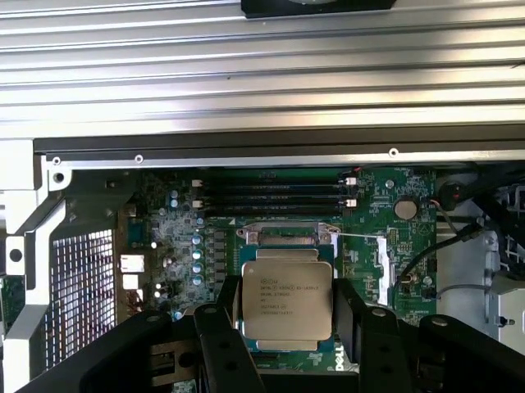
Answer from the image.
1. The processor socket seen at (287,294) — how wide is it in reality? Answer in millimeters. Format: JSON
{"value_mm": 38}
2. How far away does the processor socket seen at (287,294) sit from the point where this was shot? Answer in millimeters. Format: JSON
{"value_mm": 137}
